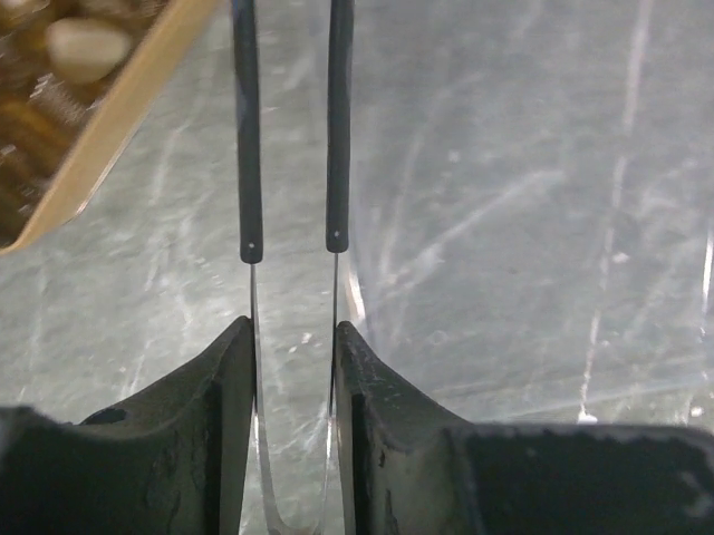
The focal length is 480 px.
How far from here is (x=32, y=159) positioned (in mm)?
222

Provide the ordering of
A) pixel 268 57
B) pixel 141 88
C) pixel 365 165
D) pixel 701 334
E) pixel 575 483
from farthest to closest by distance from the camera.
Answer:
pixel 701 334 > pixel 365 165 > pixel 268 57 > pixel 141 88 > pixel 575 483

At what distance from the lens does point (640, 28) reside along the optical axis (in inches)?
10.76

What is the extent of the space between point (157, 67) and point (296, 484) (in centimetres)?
29.4

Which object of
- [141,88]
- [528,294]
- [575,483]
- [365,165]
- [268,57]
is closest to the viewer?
[575,483]

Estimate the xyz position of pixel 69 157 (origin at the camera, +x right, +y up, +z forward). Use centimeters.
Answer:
(-13.3, 5.1, 21.2)

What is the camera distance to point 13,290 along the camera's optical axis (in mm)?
285

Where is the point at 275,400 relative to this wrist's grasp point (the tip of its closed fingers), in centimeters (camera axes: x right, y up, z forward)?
(-3.8, -7.4, 18.1)

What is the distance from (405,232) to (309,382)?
12.1 centimetres

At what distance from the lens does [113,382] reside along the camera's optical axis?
313 mm

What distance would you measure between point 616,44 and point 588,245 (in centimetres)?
11.5

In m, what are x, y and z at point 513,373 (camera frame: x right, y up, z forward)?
(0.107, -0.073, 0.339)

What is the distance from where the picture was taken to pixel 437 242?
30.2cm

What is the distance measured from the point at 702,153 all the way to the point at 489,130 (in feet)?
0.425

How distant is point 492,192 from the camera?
295 millimetres

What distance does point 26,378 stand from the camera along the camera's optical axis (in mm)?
306

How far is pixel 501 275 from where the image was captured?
0.314 metres

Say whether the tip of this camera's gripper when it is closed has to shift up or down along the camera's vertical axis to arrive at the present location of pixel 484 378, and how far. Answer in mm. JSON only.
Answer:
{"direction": "down", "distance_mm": 58}

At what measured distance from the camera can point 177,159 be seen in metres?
0.270

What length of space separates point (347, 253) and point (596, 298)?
0.544ft

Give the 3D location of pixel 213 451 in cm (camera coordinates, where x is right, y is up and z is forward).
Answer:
(-2.5, -3.2, 8.2)

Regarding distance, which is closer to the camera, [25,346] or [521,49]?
[521,49]

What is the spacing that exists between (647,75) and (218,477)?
1.010 feet

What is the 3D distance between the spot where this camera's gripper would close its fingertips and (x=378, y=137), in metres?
0.162

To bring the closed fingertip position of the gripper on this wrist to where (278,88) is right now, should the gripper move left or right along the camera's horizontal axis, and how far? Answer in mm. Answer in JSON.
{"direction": "left", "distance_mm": 25}

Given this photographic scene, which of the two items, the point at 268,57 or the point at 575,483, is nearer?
the point at 575,483

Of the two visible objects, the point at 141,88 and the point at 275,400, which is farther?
the point at 275,400
